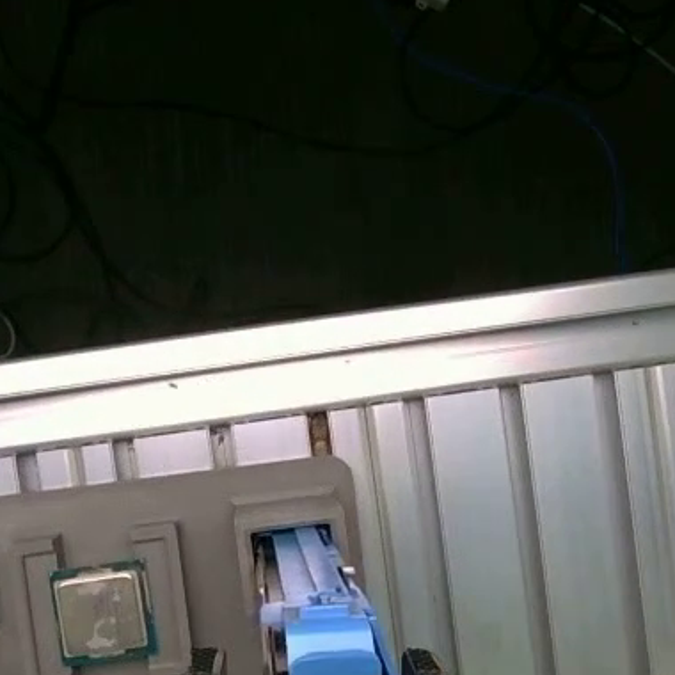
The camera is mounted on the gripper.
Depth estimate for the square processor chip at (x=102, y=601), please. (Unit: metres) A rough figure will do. 0.27 m from the camera.
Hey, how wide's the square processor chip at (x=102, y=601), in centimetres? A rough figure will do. Close to 3 cm.
